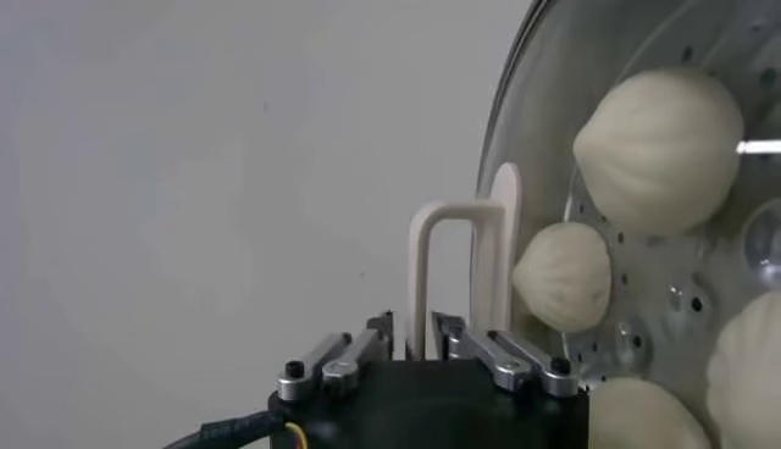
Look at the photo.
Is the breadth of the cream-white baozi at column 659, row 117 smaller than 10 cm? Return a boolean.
true

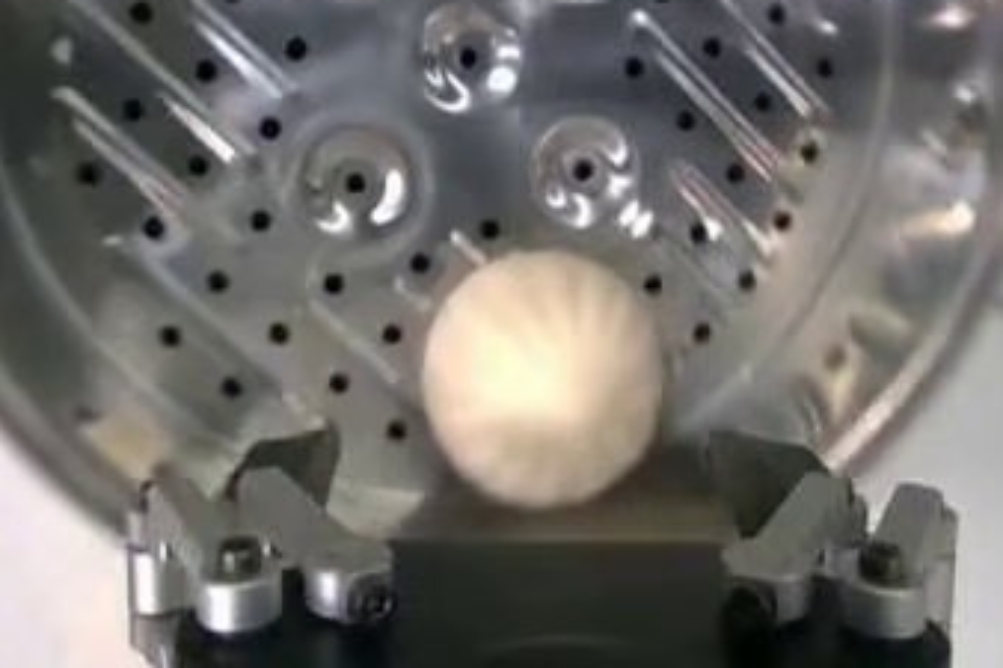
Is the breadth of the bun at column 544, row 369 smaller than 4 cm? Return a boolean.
false

